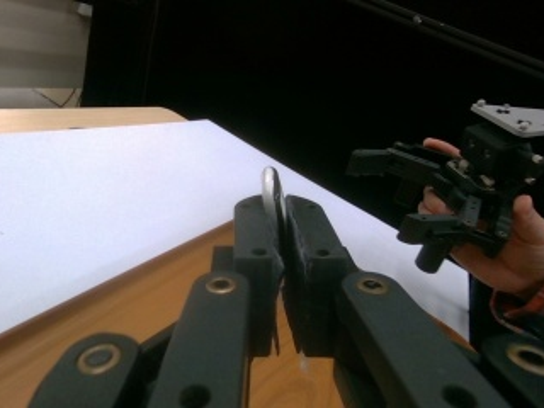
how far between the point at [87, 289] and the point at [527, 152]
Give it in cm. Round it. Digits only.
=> 35
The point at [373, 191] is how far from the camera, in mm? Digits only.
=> 1222
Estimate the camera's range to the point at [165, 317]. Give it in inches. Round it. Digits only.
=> 10
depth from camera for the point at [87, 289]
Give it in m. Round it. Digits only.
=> 0.24
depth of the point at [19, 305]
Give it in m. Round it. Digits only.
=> 0.21
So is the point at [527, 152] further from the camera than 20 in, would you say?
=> no
